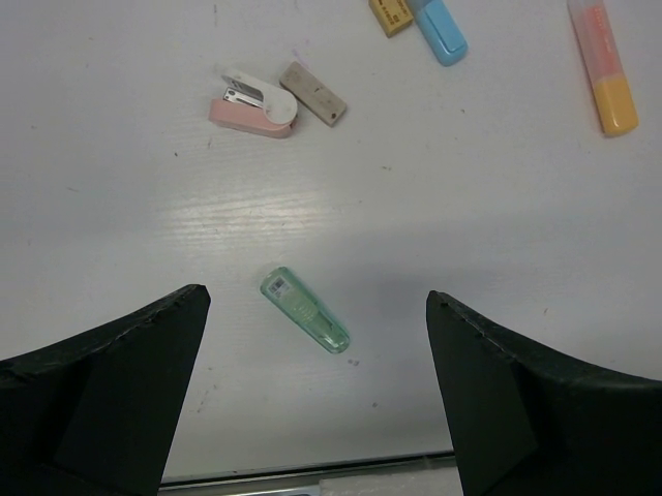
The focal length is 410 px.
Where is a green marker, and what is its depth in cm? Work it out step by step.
Position in the image: (305, 310)
Opposite edges: (269, 274), (344, 349)
Apparent span = √((344 − 269)² + (349 − 274)²) = 106 px
Physical span ≈ 8.5 cm
Distance = focal length × physical span / apparent span = 410 × 8.5 / 106 = 32.9 cm
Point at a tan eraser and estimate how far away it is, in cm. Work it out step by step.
Position in the image: (312, 93)
Opposite edges: (285, 70), (340, 117)
Apparent span = √((340 − 285)² + (117 − 70)²) = 72 px
Physical span ≈ 5.5 cm
Distance = focal length × physical span / apparent span = 410 × 5.5 / 72 = 31.3 cm
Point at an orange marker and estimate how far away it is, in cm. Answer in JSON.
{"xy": [603, 64], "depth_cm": 31.3}
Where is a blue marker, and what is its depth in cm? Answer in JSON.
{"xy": [442, 29], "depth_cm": 30.8}
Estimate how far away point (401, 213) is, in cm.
32.9
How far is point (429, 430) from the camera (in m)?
0.337
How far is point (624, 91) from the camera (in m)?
0.312
